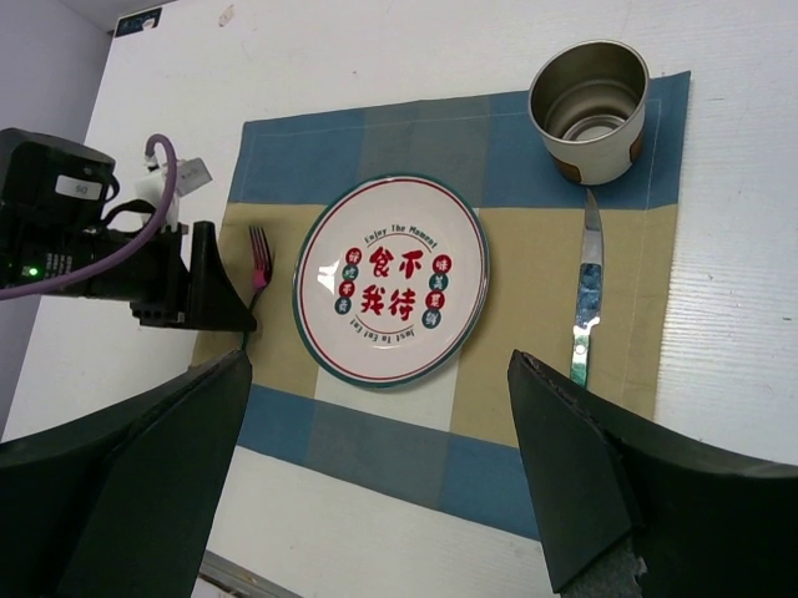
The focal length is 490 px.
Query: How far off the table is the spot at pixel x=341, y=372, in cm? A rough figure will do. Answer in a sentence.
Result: Relative to the table, the height of the spot at pixel x=341, y=372 is 2 centimetres.
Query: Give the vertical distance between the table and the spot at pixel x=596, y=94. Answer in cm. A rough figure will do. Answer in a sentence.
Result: The spot at pixel x=596, y=94 is 3 centimetres above the table.
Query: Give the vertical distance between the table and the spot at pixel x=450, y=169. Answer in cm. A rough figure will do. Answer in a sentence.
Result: Relative to the table, the height of the spot at pixel x=450, y=169 is 0 centimetres.
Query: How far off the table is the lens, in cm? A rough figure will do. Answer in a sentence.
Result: The lens's height over the table is 40 centimetres.
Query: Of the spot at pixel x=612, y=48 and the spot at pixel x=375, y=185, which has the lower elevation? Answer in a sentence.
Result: Of the spot at pixel x=612, y=48 and the spot at pixel x=375, y=185, the spot at pixel x=375, y=185 is lower.
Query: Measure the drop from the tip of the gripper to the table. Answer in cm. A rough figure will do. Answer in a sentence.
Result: To bring its tips level with the table, the hand must descend 27 centimetres.
